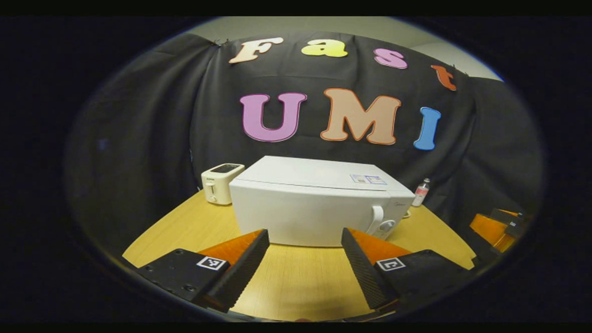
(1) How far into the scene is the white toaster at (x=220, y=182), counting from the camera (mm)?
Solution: ~541 millimeters.
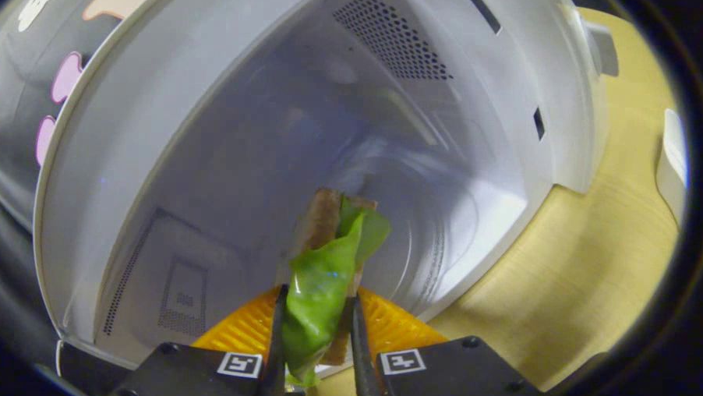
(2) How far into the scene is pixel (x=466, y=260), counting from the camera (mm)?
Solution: ~158 millimeters.
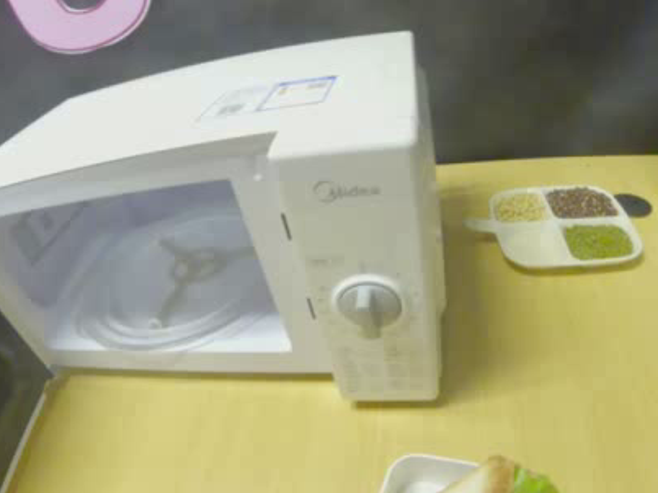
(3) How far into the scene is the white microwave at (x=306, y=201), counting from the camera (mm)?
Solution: ~289 millimeters.
